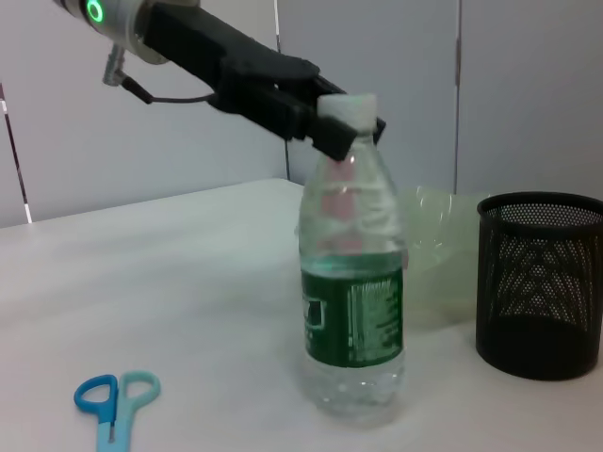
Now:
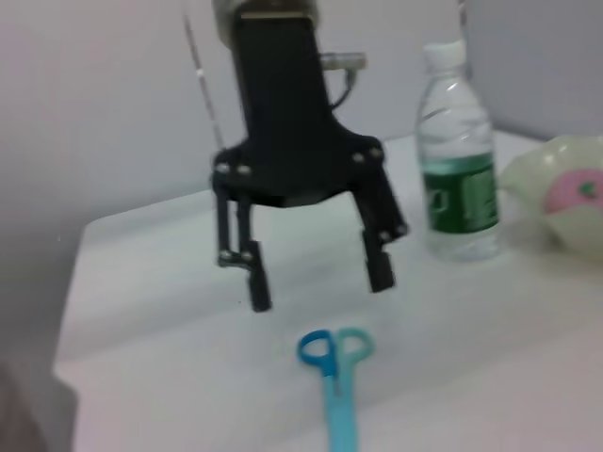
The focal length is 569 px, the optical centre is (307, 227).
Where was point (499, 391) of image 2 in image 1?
[277, 427]
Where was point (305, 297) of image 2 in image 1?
[94, 341]
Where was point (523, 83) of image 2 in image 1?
hidden
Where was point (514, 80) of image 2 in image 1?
hidden
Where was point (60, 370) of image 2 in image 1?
out of view
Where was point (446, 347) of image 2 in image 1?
[233, 387]
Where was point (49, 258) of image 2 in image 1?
out of view
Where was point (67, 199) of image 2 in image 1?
out of view
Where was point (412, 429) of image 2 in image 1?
out of view
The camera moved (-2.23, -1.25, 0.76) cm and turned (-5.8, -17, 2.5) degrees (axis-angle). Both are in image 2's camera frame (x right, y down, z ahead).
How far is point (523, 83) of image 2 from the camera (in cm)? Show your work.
Same point in image 1: hidden, so can't triangulate
Depth by eye ≈ 76.2 cm
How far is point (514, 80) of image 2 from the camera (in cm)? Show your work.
Same point in image 1: hidden, so can't triangulate
Depth by eye ≈ 78.0 cm
